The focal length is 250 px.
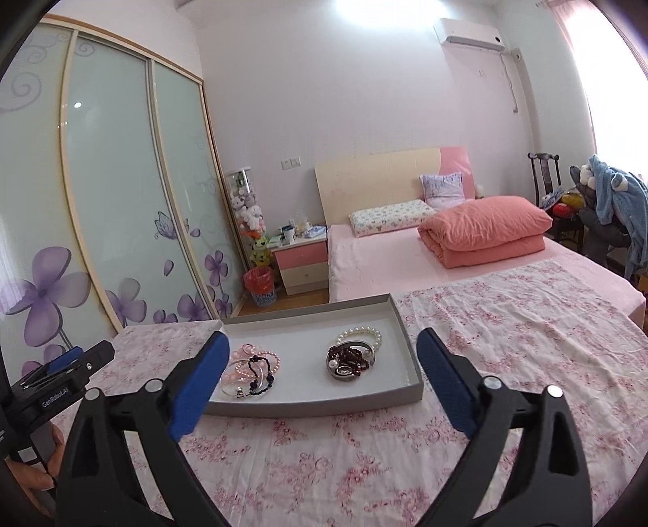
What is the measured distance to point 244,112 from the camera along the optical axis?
6.345 ft

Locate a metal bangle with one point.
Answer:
(371, 356)

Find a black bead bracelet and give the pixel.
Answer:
(256, 369)

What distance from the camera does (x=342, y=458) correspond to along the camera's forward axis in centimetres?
19.2

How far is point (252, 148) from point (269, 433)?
2289mm

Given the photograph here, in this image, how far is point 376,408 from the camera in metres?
0.239

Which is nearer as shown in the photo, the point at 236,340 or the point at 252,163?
the point at 236,340

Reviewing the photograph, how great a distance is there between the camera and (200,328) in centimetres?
49.6

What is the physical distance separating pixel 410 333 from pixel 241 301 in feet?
6.664

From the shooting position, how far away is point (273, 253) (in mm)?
2061

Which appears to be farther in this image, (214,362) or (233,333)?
(233,333)

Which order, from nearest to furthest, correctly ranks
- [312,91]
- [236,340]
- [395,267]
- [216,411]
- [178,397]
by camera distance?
[178,397], [216,411], [236,340], [395,267], [312,91]

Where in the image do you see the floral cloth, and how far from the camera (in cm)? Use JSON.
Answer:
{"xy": [506, 324], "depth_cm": 29.5}

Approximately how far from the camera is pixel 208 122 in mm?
1931

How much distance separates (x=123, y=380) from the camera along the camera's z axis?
1.107ft

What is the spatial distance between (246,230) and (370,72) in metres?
1.875

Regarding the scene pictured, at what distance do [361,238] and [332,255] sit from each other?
276mm

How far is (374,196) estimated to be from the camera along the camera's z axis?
2118 millimetres

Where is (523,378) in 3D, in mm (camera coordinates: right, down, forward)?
(238, 138, 203)

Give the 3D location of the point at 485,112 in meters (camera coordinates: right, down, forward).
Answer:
(1.663, -1.542, 1.814)
